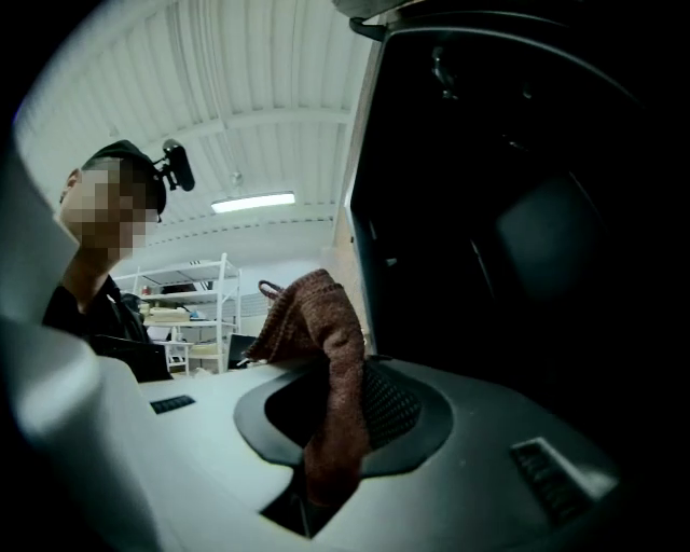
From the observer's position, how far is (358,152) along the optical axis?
0.24 m

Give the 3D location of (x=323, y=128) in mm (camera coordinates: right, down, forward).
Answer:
(-251, -1661, 1493)

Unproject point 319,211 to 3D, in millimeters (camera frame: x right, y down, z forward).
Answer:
(-468, -1106, 2785)

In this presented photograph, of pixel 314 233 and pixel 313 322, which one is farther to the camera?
pixel 314 233

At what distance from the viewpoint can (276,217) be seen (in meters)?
2.71

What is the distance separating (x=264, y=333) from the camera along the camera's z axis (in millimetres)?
103

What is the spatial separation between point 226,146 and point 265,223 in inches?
60.84

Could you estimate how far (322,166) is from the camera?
198.5 cm

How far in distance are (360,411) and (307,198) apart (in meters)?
2.80

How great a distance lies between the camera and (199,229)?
241.2cm

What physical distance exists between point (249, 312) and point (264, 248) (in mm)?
1362

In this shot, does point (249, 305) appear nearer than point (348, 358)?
No

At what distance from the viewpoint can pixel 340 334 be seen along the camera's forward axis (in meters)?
0.10

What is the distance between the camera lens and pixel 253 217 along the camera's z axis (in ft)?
8.42

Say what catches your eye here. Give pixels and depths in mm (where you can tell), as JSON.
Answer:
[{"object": "white shelf rack", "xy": [223, 297]}, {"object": "cloth", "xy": [323, 325], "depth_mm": 98}, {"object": "white ribbed ceiling", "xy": [247, 98]}]

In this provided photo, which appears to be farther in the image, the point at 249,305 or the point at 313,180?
the point at 249,305

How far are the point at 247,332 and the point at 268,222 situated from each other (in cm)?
220.6

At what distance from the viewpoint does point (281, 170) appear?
6.306 feet
